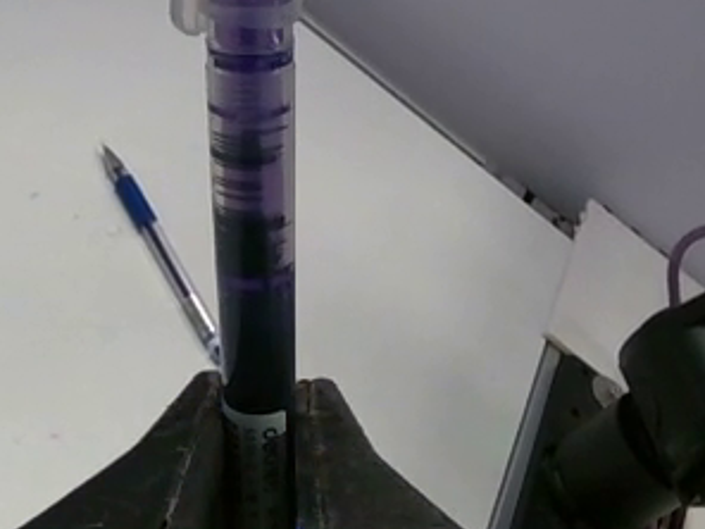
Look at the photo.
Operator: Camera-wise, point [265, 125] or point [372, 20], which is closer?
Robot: Point [265, 125].
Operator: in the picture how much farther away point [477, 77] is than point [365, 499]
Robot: 648 mm.
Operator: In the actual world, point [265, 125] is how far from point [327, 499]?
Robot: 41 mm.
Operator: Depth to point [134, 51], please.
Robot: 562 mm.
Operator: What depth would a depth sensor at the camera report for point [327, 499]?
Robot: 92 mm.
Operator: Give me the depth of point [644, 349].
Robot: 450 mm.
